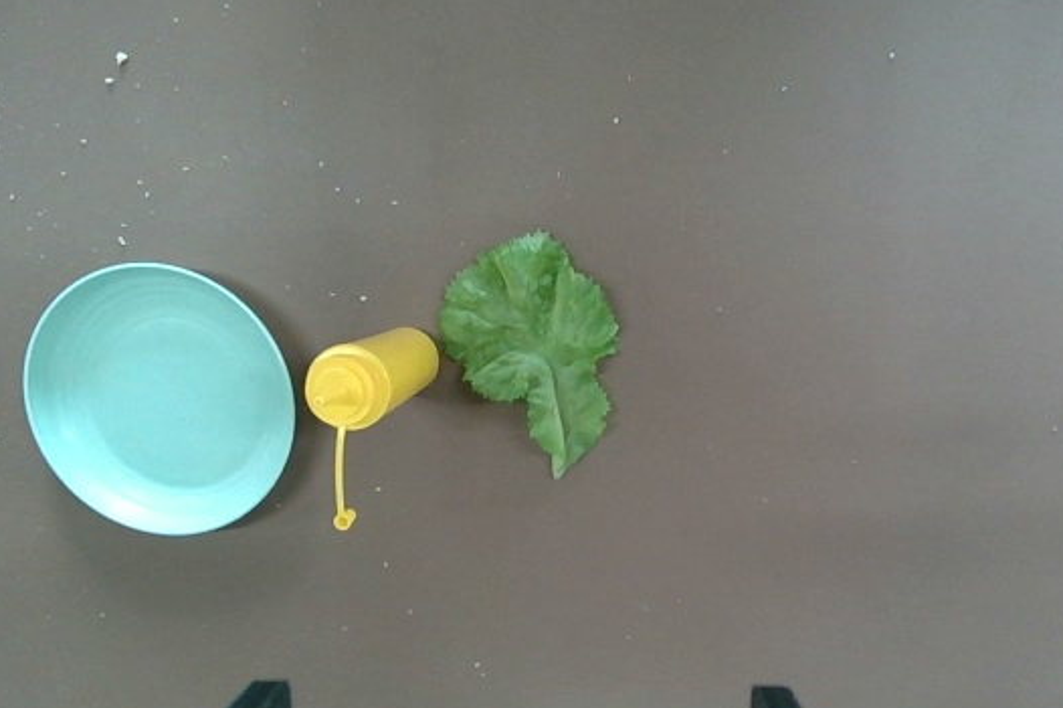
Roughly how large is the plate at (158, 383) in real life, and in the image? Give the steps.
Actual size ≈ 19.8 cm
Edge pixels: (159, 263), (159, 533)
Size in the image = 533 - 263 = 270 px
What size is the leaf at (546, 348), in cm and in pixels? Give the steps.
Actual size ≈ 14.3 cm
Edge pixels: (471, 266), (607, 415)
Size in the image = sqrt((607 - 471)^2 + (415 - 266)^2) = 202 px
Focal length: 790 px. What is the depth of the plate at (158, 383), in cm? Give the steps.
Distance = focal length * actual size / size in the image = 790 * 19.8 / 270 = 57.9 cm
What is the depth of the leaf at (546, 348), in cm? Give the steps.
Distance = focal length * actual size / size in the image = 790 * 14.3 / 202 = 55.9 cm
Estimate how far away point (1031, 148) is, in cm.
52.1
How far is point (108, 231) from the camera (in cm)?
55.8
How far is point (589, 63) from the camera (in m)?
0.522
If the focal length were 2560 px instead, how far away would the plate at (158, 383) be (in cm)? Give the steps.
Distance = focal length * actual size / size in the image = 2560 * 19.8 / 270 = 187.7 cm
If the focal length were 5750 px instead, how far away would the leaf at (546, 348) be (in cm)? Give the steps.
Distance = focal length * actual size / size in the image = 5750 * 14.3 / 202 = 407.1 cm
